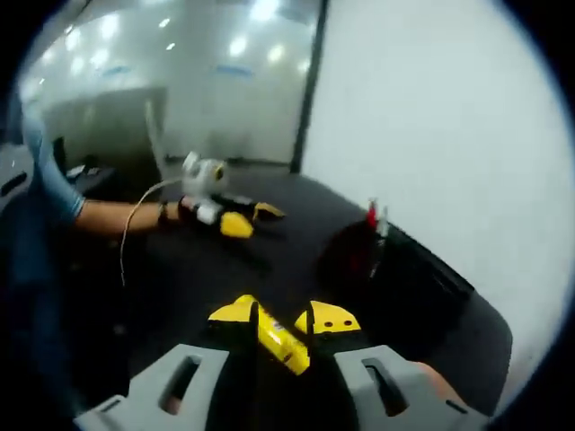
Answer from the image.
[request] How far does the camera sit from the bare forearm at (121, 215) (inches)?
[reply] Its depth is about 10.8 in.
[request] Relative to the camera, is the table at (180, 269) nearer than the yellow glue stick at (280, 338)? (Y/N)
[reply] N
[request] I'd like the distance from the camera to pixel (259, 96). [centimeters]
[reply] About 86.0 cm.
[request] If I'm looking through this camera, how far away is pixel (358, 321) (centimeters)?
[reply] The depth is 22.6 cm.
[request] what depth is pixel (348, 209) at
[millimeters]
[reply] Pixel (348, 209) sits about 659 mm away.
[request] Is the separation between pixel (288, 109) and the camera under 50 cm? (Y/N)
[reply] N
